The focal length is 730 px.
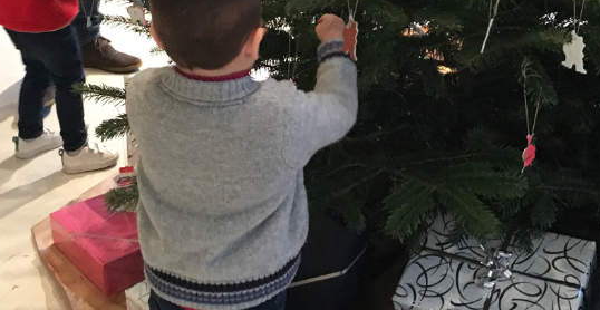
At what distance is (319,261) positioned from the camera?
1240mm

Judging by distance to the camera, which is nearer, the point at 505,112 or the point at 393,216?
the point at 393,216

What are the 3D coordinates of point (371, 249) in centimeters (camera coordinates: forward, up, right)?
(145, -19, 14)

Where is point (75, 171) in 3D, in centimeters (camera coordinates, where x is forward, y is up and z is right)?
(190, -4, -59)

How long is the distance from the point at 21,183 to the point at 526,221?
4.16 feet

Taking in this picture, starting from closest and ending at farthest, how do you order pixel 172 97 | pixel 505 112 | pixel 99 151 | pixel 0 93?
pixel 172 97 → pixel 505 112 → pixel 99 151 → pixel 0 93

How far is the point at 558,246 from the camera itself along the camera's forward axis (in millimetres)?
1226

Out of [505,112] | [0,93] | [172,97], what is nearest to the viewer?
[172,97]

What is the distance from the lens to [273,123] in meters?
0.85

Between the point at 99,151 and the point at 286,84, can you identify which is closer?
the point at 286,84

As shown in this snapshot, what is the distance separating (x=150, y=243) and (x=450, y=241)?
497mm

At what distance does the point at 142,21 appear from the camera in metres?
1.28

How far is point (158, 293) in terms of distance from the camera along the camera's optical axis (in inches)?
39.8

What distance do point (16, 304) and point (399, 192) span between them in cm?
89

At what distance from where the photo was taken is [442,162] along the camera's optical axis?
110 centimetres

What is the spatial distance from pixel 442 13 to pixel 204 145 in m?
0.34

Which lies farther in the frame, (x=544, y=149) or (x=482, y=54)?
(x=544, y=149)

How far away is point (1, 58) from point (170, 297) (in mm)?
1838

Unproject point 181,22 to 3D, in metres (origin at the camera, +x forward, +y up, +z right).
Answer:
(0.82, 0.15, -0.13)

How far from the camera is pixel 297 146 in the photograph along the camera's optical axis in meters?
0.87

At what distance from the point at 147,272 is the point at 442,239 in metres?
0.51

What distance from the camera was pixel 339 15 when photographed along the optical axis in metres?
1.04

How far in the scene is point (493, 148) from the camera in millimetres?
1056
